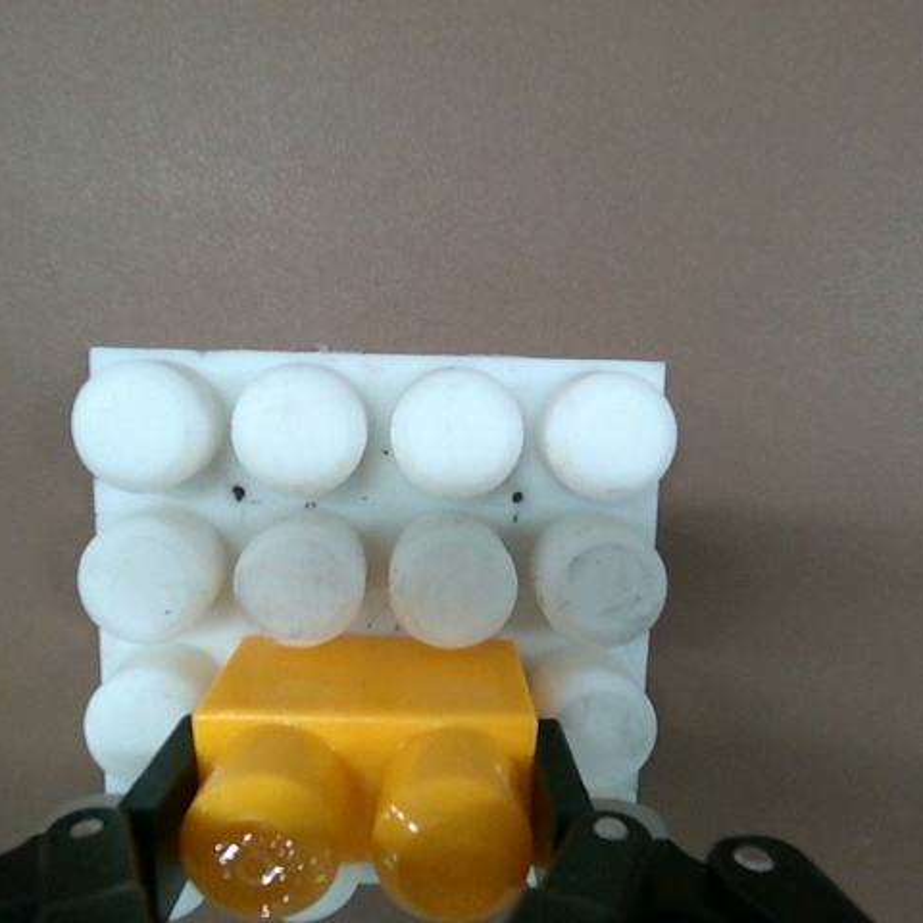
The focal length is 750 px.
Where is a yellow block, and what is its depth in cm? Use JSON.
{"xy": [375, 691], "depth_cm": 14.0}
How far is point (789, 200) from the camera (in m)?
0.169
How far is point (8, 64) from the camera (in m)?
0.161
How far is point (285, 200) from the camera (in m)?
0.167
